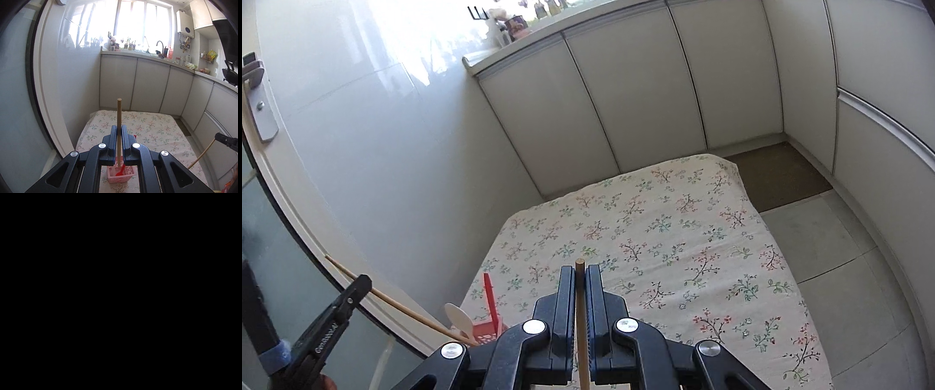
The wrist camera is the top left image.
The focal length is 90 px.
Measured point to point, the surface at <138, 181> and the surface at <166, 66> are 108.1 centimetres apart.
In terms of distance to the camera, between the surface at <140, 84> and the pink perforated plastic basket @ <121, 177> the larger belongs to the surface at <140, 84>.
From the lens, the surface at <166, 66> is about 90.2 centimetres away.
The depth of the surface at <152, 121> is 59.5 centimetres.
In the real scene, the pink perforated plastic basket @ <121, 177> and the surface at <191, 79> are separated by 131.3 centimetres, point to point.
In camera coordinates, the surface at <191, 79> has a depth of 91.5 centimetres.
Of the surface at <138, 181> and the surface at <96, 142>, the one with the larger depth is the surface at <96, 142>.
The z-distance from the camera to the surface at <98, 162> is 6.0 centimetres.
